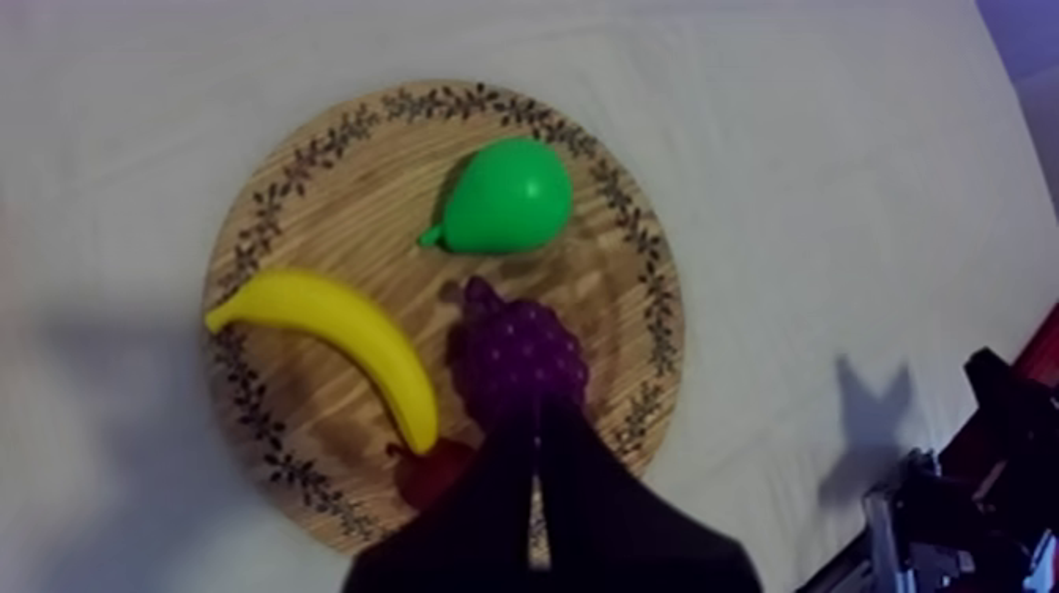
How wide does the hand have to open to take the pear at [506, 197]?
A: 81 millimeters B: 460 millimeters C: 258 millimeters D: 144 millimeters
A
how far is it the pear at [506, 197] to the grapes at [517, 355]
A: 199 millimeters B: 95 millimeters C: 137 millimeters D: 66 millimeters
B
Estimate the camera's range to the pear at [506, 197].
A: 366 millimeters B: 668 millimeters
A
